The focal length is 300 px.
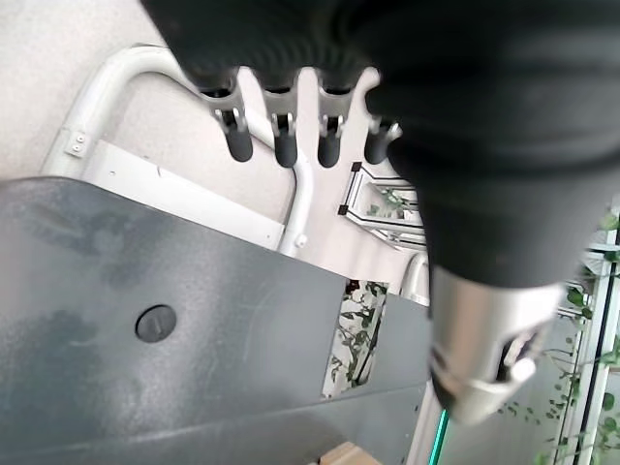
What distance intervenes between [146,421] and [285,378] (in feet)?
0.443

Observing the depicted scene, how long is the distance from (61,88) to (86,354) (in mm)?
594

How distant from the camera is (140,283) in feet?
0.670

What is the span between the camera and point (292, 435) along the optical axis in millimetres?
334

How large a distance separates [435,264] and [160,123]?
0.761 meters

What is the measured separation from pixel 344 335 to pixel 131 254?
269mm

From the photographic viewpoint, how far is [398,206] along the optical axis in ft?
4.870

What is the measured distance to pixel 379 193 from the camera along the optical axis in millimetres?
1368

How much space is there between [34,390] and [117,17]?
728 mm

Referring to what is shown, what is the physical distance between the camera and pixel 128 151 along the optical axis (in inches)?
24.77

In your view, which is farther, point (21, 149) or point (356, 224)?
point (356, 224)

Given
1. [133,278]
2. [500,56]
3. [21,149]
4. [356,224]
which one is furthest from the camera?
[356,224]

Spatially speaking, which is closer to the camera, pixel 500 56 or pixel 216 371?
pixel 500 56

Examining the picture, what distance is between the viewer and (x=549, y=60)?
0.136ft

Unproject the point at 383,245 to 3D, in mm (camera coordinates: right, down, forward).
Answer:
(335, -10, 1442)

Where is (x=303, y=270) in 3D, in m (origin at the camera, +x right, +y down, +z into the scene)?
(-0.011, 0.025, 0.323)

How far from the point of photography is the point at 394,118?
0.062 metres

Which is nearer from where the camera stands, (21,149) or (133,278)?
(133,278)

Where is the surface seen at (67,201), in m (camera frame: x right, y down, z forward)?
(-0.142, -0.026, 0.172)

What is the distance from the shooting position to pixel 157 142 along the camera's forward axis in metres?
0.667

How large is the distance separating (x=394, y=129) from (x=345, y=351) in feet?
1.021

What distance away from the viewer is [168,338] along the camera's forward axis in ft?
0.724

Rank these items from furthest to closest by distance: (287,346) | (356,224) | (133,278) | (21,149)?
(356,224) → (21,149) → (287,346) → (133,278)
